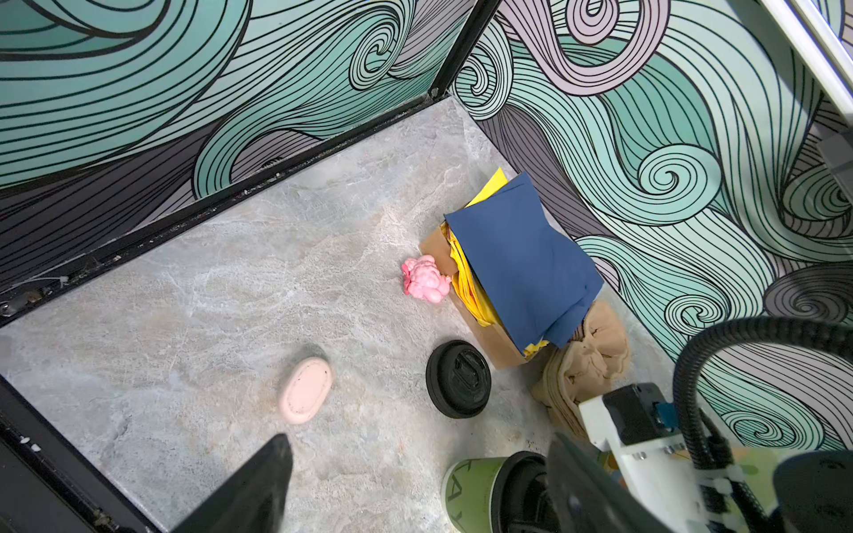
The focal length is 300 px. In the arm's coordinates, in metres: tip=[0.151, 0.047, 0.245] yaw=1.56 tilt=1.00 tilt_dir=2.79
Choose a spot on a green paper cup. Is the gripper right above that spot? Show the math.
Green paper cup: at (475, 478)
Where the gripper would land: (301, 435)
Gap right in the image ≈ 0.160 m
Gap up in the image ≈ -0.037 m
Image right, in the arm's axes = (cos(yaw), sin(yaw)) = (cos(1.56), sin(1.56)) = (0.011, 1.000)
Image up, in the arm's axes = (-sin(yaw), cos(yaw)) = (-1.000, 0.011)
Move = gap right × image right + gap up × image up = 0.160 × (0.011, 1.000) + (-0.037) × (-1.000, 0.011) = (0.039, 0.160) m
New position = tip + move = (0.151, 0.047) + (0.039, 0.160) = (0.190, 0.207) m
Length of the move = √(0.039² + 0.160²) = 0.165 m
Lined up (within 0.02 m)? 0.165 ≥ 0.02, so no
